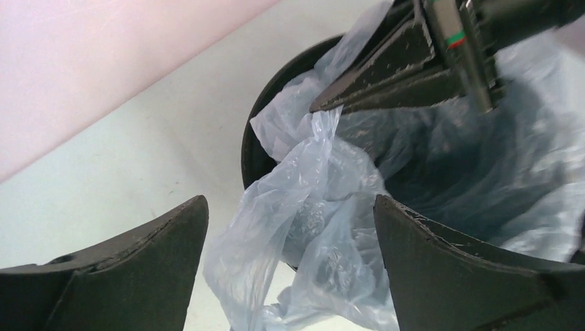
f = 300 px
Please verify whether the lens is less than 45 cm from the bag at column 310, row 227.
Yes.
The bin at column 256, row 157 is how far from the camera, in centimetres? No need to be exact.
Roughly 26 cm.
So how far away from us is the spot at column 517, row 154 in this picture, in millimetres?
Roughly 228 mm.
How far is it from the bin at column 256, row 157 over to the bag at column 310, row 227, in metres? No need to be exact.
Roughly 0.08 m.
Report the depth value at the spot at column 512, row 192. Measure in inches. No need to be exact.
Roughly 9 in.
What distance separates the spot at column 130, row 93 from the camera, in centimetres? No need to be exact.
Roughly 63 cm.
